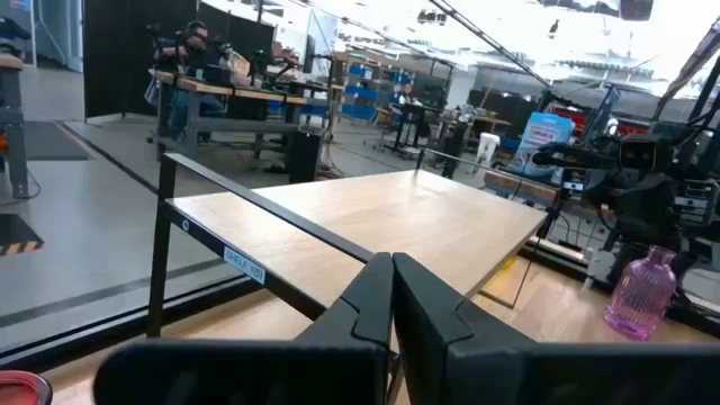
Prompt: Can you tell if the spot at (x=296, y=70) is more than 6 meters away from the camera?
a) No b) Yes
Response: a

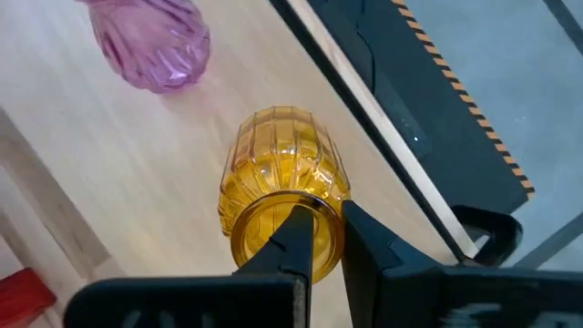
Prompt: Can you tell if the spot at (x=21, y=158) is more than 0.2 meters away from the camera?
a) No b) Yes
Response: b

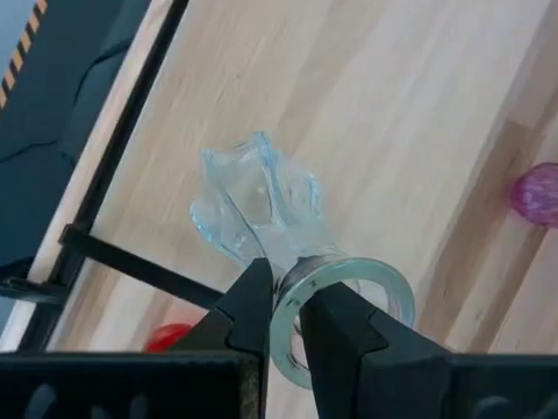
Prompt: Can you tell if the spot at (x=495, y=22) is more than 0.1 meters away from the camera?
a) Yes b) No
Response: a

